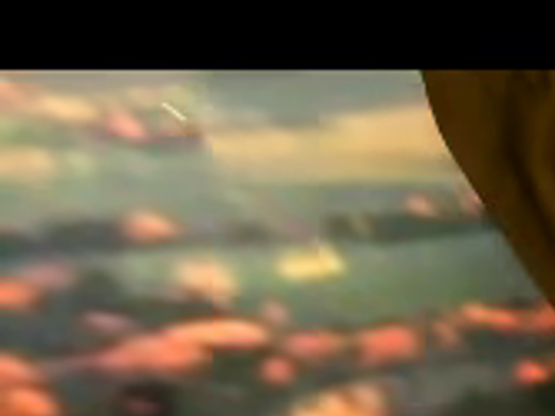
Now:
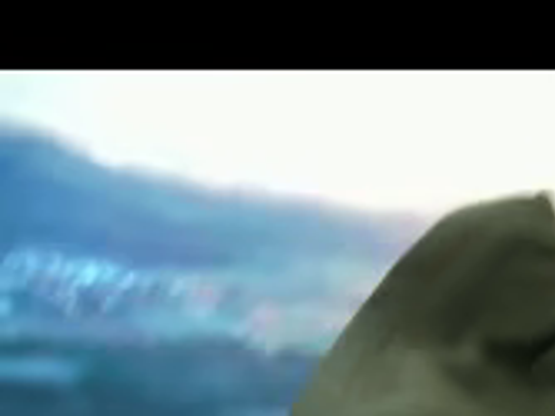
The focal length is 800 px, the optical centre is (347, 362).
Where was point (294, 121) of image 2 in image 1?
out of view
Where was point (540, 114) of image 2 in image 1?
out of view
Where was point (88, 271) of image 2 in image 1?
out of view
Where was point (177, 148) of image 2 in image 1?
out of view
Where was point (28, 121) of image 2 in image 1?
out of view
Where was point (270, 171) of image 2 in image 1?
out of view
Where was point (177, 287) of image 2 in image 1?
out of view
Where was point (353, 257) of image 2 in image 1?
out of view
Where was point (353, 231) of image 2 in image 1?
out of view
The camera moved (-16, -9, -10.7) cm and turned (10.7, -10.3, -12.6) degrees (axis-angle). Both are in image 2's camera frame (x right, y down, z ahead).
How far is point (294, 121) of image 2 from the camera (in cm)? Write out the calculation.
Match in image 1: out of view, so can't triangulate
Estimated depth ≈ 47.0 cm
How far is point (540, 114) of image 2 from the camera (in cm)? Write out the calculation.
Match in image 1: out of view, so can't triangulate
Estimated depth ≈ 49.0 cm
